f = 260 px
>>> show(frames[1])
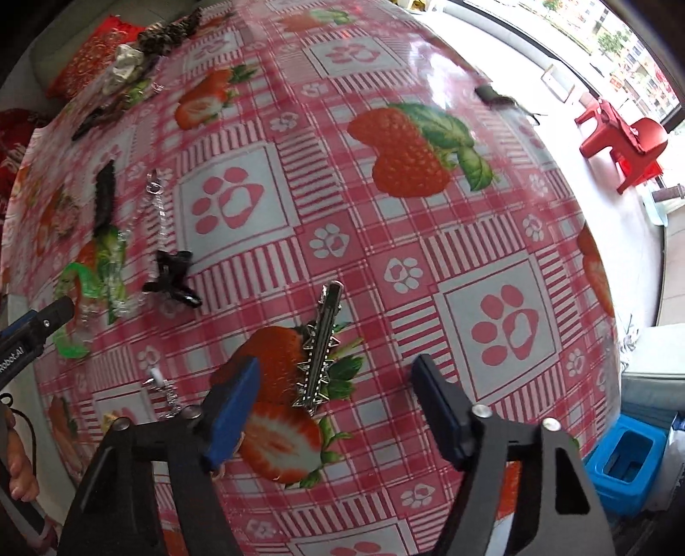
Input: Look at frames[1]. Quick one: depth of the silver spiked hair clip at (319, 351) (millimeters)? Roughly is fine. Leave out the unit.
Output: 121
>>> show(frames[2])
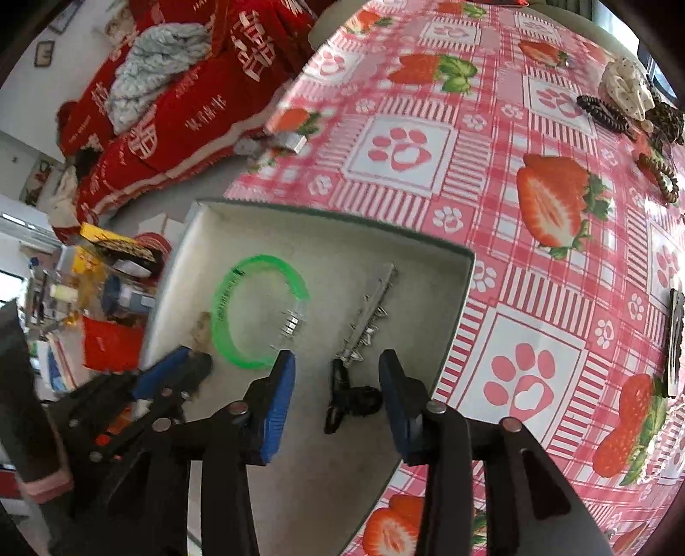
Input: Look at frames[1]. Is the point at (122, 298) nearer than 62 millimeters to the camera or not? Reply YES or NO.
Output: NO
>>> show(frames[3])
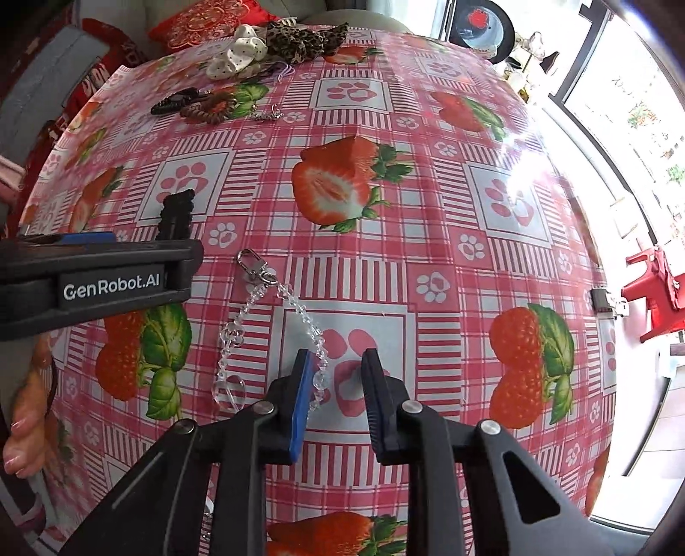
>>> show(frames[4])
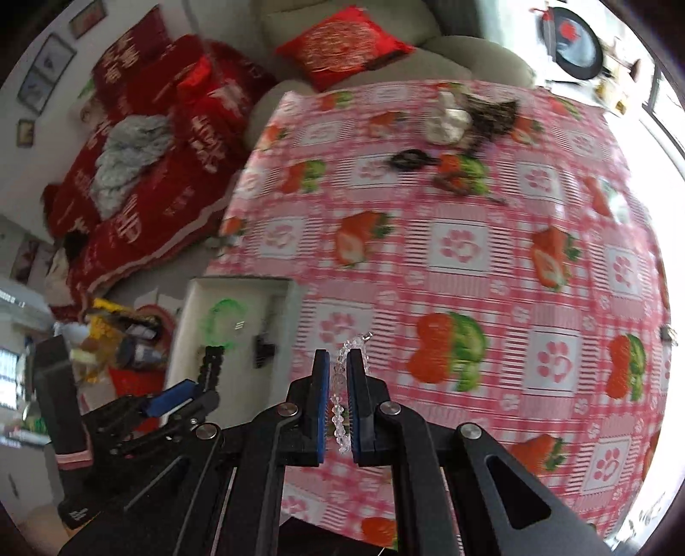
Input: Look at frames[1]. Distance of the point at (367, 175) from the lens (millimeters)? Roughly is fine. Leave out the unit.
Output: 137
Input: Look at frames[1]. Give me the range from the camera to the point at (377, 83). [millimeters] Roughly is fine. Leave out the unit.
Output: 151
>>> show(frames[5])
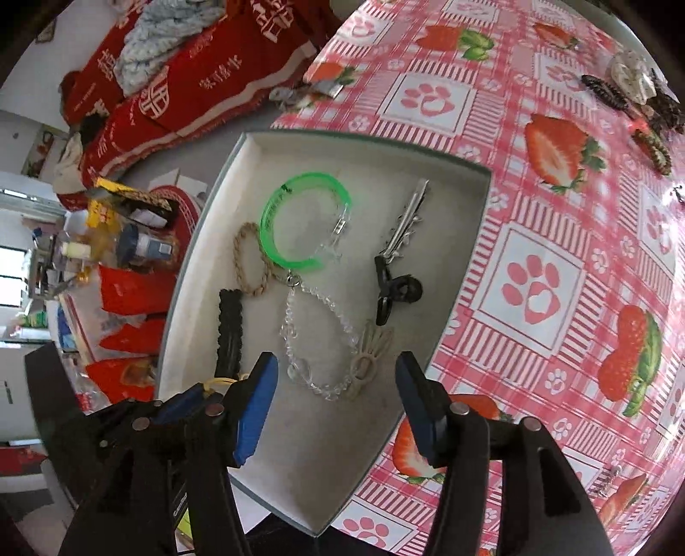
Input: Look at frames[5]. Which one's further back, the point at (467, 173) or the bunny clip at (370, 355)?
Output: bunny clip at (370, 355)
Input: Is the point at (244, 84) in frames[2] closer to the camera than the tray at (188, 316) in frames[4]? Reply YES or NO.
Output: NO
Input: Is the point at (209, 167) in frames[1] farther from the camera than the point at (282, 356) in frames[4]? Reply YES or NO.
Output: NO
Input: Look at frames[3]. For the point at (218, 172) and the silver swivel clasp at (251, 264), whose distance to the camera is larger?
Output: point at (218, 172)
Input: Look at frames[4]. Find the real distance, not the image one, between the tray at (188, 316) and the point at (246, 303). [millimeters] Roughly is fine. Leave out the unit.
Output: 120
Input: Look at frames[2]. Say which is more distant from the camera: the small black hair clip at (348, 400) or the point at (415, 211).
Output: point at (415, 211)
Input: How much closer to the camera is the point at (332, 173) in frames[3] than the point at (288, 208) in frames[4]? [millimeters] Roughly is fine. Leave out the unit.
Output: 239
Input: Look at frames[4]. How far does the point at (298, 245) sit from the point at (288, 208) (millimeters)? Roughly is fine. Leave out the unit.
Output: 77
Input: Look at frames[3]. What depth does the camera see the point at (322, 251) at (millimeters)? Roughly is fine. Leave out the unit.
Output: 146
